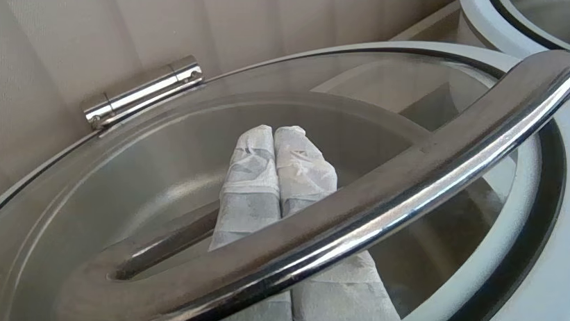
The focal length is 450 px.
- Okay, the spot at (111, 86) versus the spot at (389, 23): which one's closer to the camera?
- the spot at (111, 86)
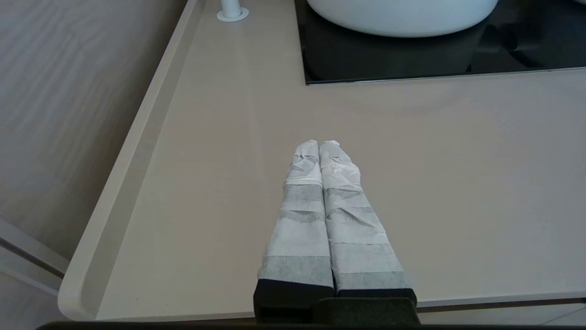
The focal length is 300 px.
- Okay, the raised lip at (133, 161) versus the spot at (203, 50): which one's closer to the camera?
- the raised lip at (133, 161)
